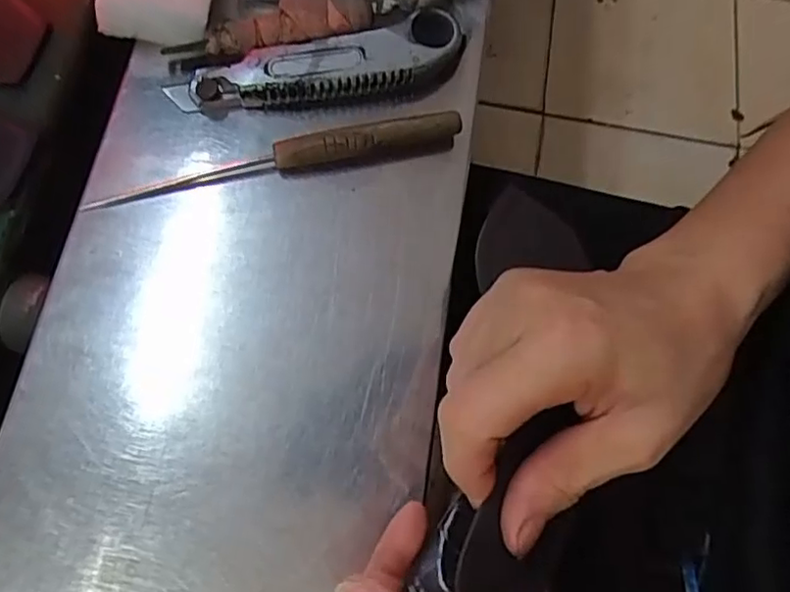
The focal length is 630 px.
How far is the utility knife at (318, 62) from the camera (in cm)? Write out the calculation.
Edges: (178, 108), (464, 35)
Real size across the line of sight ≈ 16.6 cm
Apparent size = sqrt((464 - 178)^2 + (108 - 35)^2) = 295 px
Depth = focal length * real size / apparent size = 630 * 16.6 / 295 = 35.5 cm
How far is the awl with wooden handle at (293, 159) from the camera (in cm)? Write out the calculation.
Edges: (86, 203), (452, 140)
Real size across the line of sight ≈ 19.8 cm
Apparent size = sqrt((452 - 86)^2 + (203 - 140)^2) = 371 px
Depth = focal length * real size / apparent size = 630 * 19.8 / 371 = 33.6 cm
